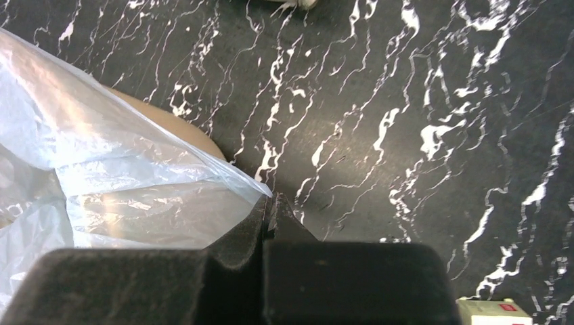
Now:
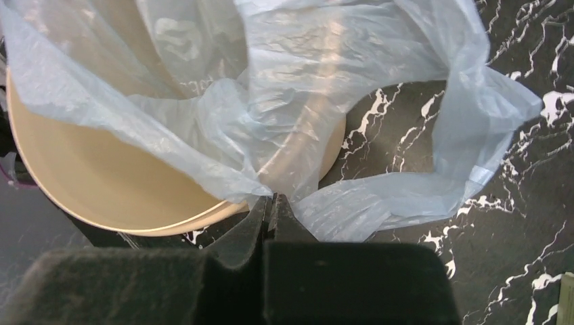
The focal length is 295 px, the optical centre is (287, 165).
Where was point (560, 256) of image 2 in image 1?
[454, 282]
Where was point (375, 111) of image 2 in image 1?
[267, 165]
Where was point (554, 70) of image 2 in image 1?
[426, 104]
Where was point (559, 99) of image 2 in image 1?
[435, 133]
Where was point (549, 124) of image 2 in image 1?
[430, 159]
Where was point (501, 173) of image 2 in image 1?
[395, 213]
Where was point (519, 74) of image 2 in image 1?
[397, 111]
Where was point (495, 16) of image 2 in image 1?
[367, 52]
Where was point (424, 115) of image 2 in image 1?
[315, 164]
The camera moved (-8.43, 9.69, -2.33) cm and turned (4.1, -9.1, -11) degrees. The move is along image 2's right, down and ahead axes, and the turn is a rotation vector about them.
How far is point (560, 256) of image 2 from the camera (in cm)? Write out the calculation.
In image 1: (454, 282)
Lens distortion: small
With the camera's turn undone = (454, 282) rotated by (-4.1, 9.1, 11) degrees = (498, 361)
Disparity in y = 361 - 256 = 105 px
Pixels from centre = 361 - 165 = 196 px
Depth = (focal length * move down - pixels from centre * move ahead) / disparity = (295 * 9.69 - 196 * (-2.33)) / 105 = (2858.55 - (-456.68)) / 105 = 3315.23 / 105 = 31.6 cm
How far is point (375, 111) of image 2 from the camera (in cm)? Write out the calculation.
In image 1: (267, 165)
Lens distortion: small
With the camera's turn undone = (267, 165) rotated by (-4.1, 9.1, 11) degrees = (312, 187)
Disparity in y = 187 - 111 = 76 px
Pixels from centre = 187 - 165 = 22 px
Depth = (focal length * move down - pixels from centre * move ahead) / disparity = (295 * 9.69 - 22 * (-2.33)) / 76 = (2858.55 - (-51.26)) / 76 = 2909.81 / 76 = 38.3 cm
